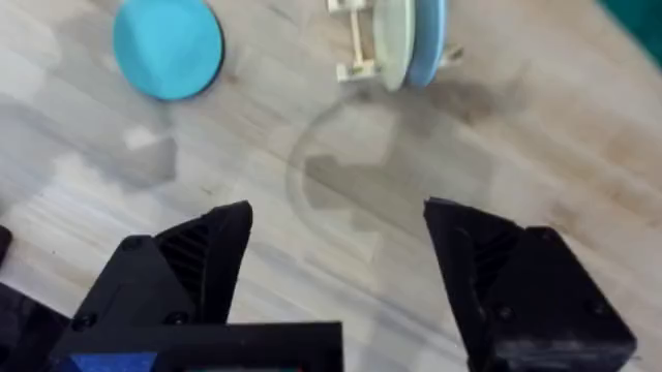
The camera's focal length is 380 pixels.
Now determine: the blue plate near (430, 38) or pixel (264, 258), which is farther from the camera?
pixel (264, 258)
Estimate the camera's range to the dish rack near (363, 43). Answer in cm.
38.7
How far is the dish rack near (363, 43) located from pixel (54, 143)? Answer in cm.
36.2
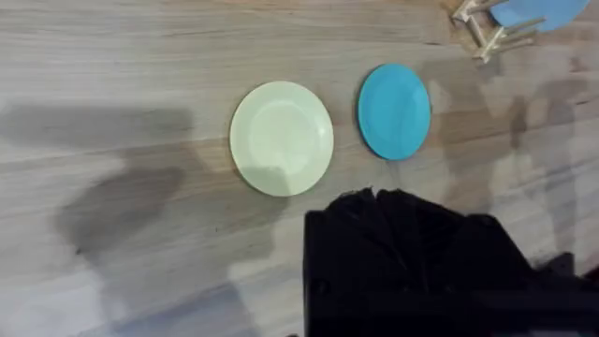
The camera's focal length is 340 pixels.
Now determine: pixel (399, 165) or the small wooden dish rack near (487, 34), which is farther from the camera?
small wooden dish rack near (487, 34)
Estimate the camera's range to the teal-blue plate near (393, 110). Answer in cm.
41.4
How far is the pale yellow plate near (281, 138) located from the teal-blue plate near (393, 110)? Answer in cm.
15.5
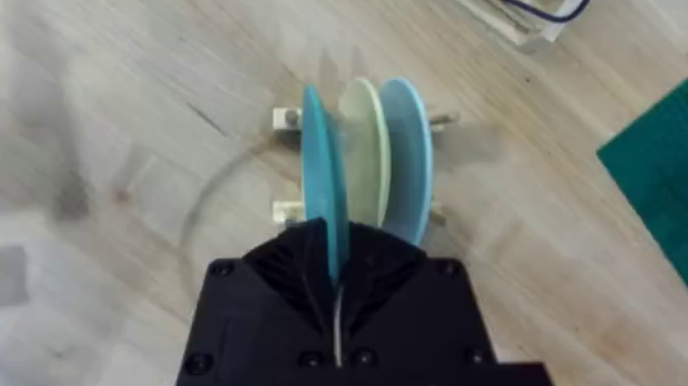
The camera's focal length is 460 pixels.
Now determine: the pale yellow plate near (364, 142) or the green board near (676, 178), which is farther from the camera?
green board
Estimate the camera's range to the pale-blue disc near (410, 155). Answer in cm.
25.4
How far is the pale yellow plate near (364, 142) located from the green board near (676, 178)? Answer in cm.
28.4
